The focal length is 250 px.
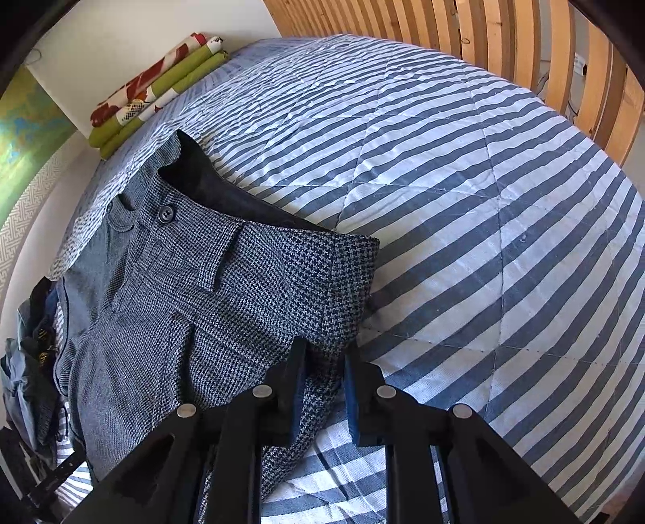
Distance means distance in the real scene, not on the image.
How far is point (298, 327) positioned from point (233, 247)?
0.243 ft

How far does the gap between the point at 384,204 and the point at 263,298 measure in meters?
0.09

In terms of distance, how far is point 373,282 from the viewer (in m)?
0.13

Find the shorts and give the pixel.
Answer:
(202, 290)

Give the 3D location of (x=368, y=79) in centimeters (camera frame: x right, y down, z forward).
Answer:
(5.7, -25.2, 23.6)

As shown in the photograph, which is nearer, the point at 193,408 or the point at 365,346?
the point at 193,408

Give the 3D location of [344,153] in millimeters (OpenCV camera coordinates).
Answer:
(18, -102, 184)

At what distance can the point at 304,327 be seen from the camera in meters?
0.12

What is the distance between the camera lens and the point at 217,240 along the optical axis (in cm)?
16.0

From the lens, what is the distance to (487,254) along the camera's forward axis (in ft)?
0.38

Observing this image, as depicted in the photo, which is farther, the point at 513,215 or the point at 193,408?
the point at 513,215

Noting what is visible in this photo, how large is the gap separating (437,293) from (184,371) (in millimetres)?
159

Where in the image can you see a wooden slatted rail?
[484,40]

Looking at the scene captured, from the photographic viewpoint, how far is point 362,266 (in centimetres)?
11.5

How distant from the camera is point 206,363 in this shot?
0.441 ft

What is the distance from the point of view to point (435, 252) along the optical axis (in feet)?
0.41

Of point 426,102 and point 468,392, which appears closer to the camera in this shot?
point 468,392

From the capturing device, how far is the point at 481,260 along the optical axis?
11.5cm

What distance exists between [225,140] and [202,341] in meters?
0.25
